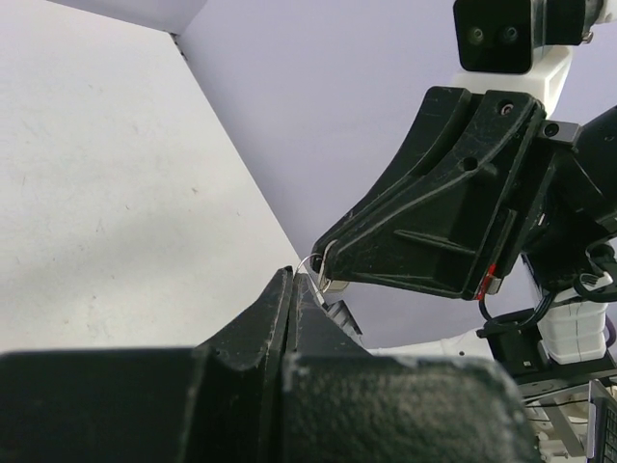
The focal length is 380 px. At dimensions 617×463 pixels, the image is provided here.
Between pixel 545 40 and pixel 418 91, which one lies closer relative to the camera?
pixel 545 40

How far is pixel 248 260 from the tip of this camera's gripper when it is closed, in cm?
57.8

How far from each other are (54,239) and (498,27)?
50.5 cm

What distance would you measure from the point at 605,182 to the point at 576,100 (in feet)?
1.610

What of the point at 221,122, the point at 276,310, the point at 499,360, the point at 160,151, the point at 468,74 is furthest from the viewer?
the point at 221,122

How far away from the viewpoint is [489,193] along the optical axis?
0.182 m

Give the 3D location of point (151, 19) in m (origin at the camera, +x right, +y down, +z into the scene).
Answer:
(-0.331, -0.462, 0.801)

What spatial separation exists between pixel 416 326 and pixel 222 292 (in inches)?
17.32

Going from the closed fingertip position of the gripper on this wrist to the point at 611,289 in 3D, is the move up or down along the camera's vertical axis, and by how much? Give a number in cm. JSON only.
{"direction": "down", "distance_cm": 2.1}

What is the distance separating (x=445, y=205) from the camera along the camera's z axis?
18.2 centimetres

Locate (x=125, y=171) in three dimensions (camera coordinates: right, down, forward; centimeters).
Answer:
(-28.4, -10.1, 59.2)

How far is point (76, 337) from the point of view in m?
0.435

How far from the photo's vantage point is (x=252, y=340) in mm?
81

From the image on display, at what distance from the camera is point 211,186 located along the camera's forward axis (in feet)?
2.392

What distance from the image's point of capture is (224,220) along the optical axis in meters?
0.714

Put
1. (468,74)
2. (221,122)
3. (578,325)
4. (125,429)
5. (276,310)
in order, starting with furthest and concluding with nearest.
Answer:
(221,122), (578,325), (468,74), (276,310), (125,429)

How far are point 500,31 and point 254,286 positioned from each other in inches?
22.79

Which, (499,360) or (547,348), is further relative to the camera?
(499,360)

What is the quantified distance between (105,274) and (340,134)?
20.40 inches

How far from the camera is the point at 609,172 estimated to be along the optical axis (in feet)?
0.700

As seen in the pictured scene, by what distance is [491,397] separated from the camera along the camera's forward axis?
0.102ft

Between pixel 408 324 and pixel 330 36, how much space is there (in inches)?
24.61

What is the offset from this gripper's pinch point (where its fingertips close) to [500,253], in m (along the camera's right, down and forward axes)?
(0.104, -0.008, 0.042)

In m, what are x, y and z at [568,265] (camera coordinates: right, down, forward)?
(0.185, 0.021, 0.265)

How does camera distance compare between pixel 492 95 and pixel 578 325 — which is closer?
pixel 492 95

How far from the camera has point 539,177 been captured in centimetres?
18.3

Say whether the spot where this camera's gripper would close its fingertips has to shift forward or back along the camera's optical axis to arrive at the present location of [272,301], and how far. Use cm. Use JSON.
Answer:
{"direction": "back", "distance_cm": 4.1}
